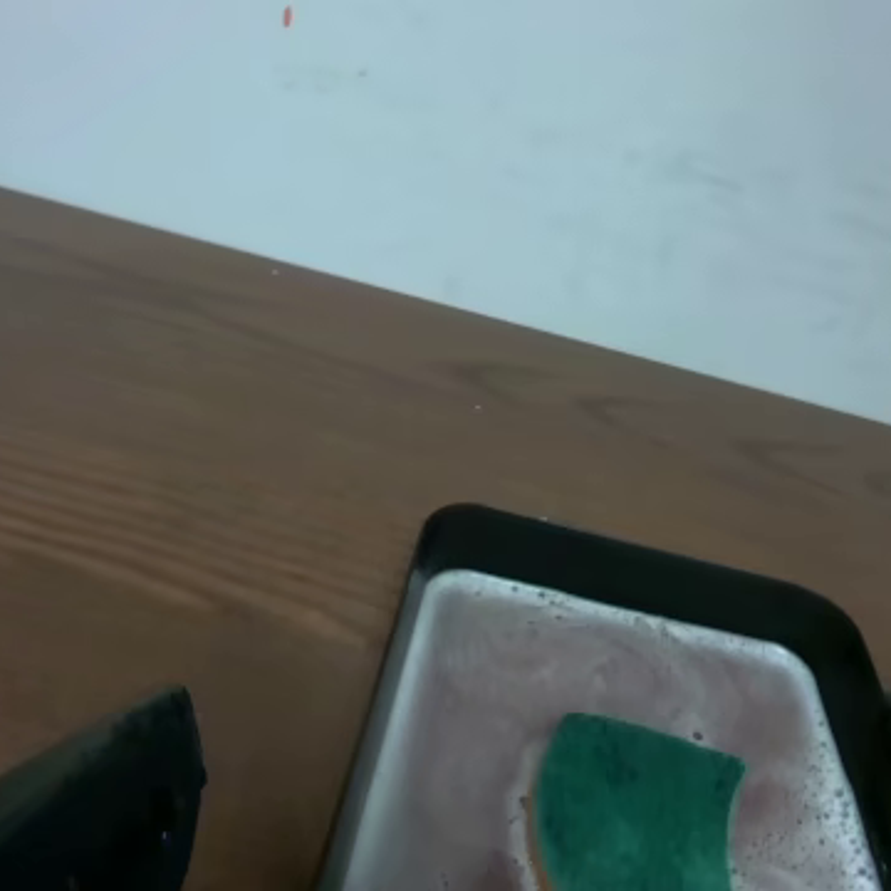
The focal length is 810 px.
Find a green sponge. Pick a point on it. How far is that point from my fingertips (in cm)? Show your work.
Where the fingertips would meet: at (527, 731), depth ≈ 9.5 cm
Green sponge: at (634, 795), depth ≈ 24.5 cm
Ahead = object depth − fingertip depth = 24.5 − 9.5 = 15.0 cm
Right of the fingertips ≈ 3.1 cm
Down from the fingertips ≈ 7.3 cm
Total distance = √(ahead² + right² + down²) = √(15.0² + 3.1² + 7.3²) = 17.0 cm
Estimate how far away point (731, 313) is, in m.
0.584
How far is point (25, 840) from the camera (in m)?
0.064
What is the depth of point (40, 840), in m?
0.066
